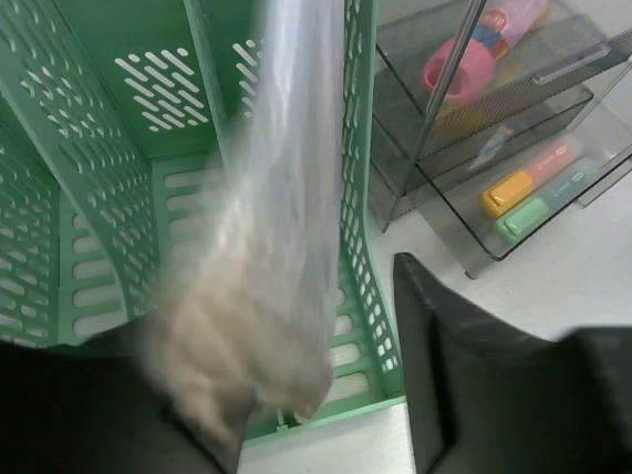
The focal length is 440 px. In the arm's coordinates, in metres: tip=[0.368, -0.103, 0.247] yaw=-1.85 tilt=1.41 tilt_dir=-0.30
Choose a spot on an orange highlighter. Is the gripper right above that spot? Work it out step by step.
Orange highlighter: at (498, 199)
Going straight down, the gripper lands at: (306, 375)
Error right in the picture: about 0.141 m
Error up in the picture: about 0.121 m
Picture right, in the arm's axes = (cos(yaw), sin(yaw)) = (cos(-1.85), sin(-1.85)) = (-0.276, -0.961)
Picture up, in the arm's axes = (-sin(yaw), cos(yaw)) = (0.961, -0.276)
Move = error right * picture right + error up * picture up = 0.141 * (-0.276, -0.961) + 0.121 * (0.961, -0.276) = (0.077, -0.169) m
Goal = tip + move = (0.368, -0.103) + (0.077, -0.169) = (0.445, -0.272) m
Length of the move = sqrt(0.077^2 + (-0.169)^2) = 0.186 m
Lined up (within 0.02 m)? 0.186 >= 0.02, so no
